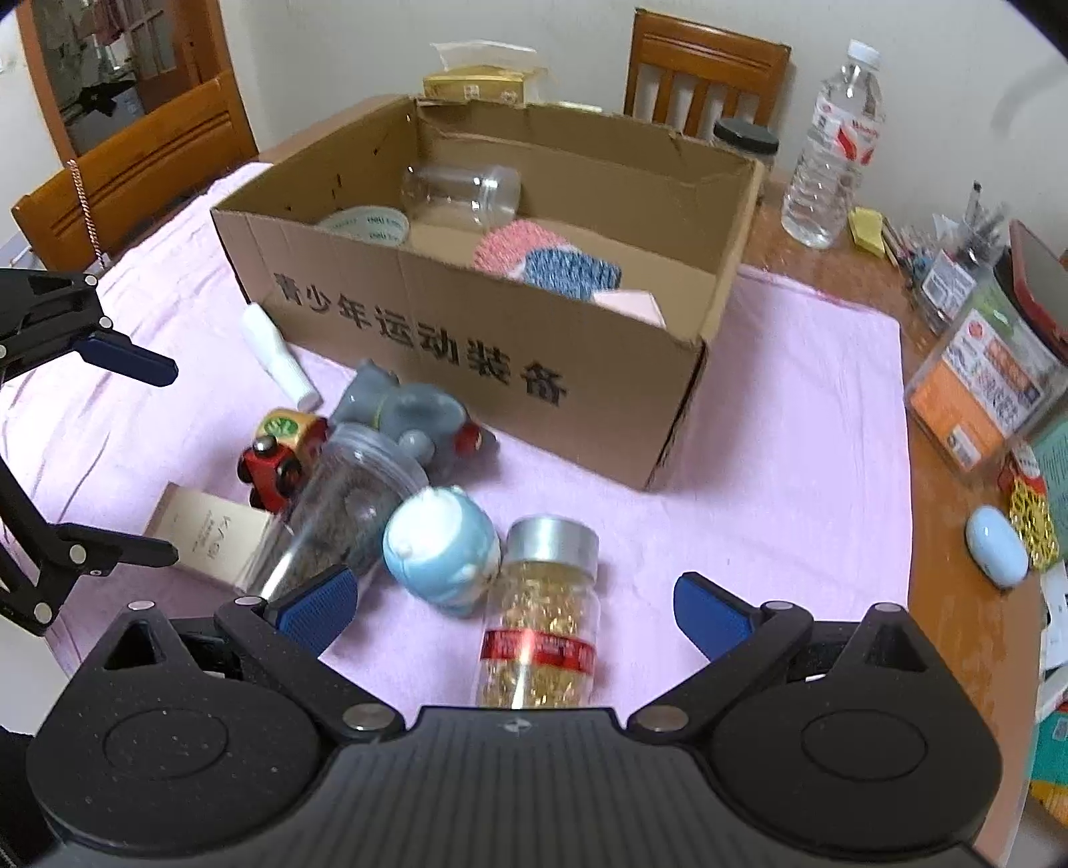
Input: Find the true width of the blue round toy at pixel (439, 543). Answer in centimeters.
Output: Looks like 4.7 centimeters.
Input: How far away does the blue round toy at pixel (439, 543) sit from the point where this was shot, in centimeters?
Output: Roughly 18.1 centimeters from the viewpoint.
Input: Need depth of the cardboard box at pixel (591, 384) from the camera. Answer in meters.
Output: I'd estimate 0.204 meters.
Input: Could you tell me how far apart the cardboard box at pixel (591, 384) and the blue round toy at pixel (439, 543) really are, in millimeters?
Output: Estimated: 89 millimeters.
